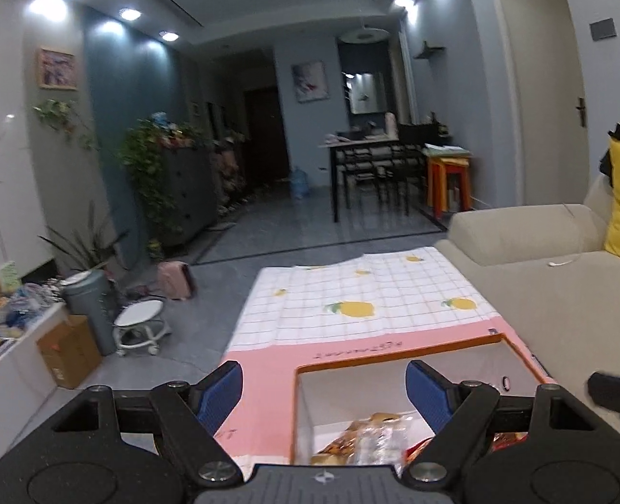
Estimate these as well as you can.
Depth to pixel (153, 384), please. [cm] 130.9
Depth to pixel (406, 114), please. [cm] 476.8
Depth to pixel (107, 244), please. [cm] 242.0
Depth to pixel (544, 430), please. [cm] 6.2
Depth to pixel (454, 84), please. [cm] 284.0
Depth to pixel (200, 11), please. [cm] 348.6
